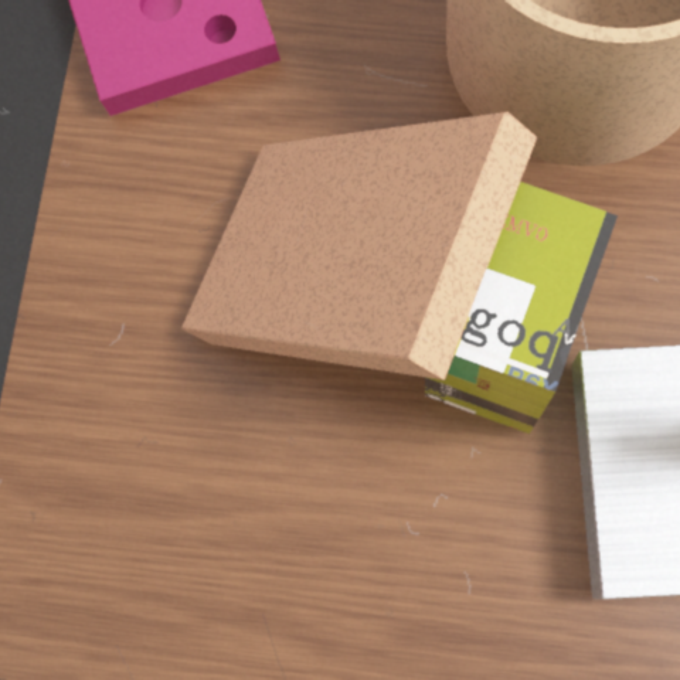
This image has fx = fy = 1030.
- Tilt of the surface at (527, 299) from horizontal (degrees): 0
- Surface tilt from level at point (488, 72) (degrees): 90
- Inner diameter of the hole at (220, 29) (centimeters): 1.1
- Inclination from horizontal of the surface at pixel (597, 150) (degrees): 90
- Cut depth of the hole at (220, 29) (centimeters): 1.0
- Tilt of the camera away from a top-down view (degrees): 15
